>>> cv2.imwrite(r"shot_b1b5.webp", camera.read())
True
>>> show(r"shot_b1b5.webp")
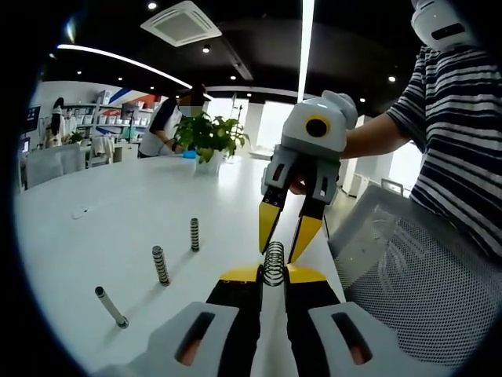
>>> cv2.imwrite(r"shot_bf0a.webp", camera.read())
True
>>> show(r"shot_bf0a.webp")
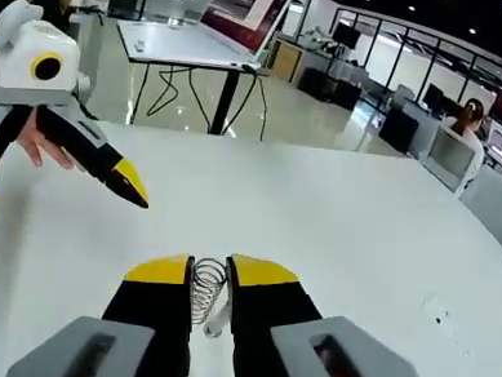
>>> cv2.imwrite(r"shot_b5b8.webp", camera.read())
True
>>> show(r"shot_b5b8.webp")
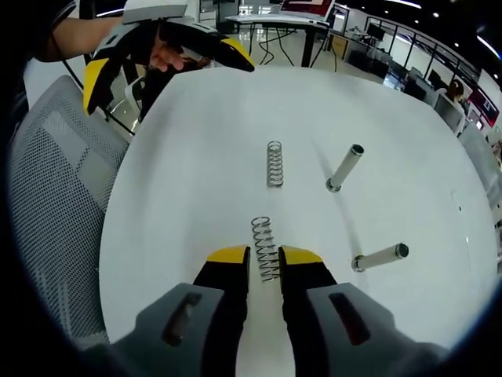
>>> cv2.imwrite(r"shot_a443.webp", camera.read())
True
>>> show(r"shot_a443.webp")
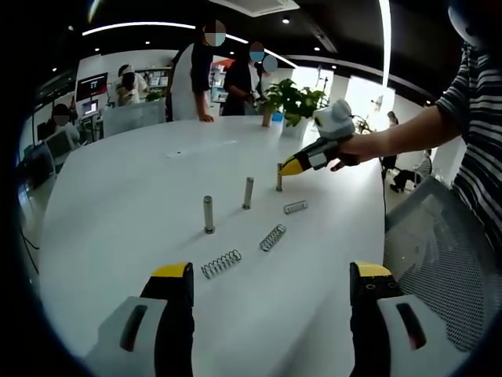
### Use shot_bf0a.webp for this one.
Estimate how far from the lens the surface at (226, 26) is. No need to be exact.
approximately 24 inches

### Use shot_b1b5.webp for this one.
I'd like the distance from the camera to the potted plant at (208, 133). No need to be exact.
approximately 28 inches

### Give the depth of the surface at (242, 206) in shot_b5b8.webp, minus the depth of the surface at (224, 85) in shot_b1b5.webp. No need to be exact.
-151 inches

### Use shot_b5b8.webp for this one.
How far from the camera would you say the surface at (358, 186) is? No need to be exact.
approximately 7 inches

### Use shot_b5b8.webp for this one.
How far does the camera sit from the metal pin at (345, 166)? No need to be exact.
approximately 5 inches

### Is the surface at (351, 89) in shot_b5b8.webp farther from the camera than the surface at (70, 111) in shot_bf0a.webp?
yes

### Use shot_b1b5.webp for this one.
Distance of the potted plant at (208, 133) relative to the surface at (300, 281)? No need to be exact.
approximately 30 inches

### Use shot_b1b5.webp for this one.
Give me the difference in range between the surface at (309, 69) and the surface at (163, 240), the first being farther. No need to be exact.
approximately 96 inches

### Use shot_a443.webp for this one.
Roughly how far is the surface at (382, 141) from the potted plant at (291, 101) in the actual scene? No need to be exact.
approximately 23 inches

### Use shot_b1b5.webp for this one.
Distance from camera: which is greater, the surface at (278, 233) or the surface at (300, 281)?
the surface at (278, 233)

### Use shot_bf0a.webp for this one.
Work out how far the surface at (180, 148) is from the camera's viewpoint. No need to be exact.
approximately 19 inches

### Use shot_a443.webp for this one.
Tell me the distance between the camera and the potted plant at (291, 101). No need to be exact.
approximately 29 inches

